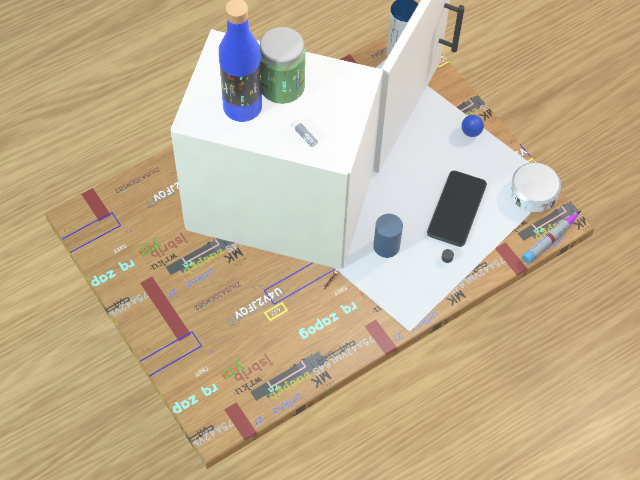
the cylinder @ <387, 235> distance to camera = 7.0 feet
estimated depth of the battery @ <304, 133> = 6.4 feet
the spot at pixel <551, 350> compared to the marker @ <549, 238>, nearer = the marker @ <549, 238>
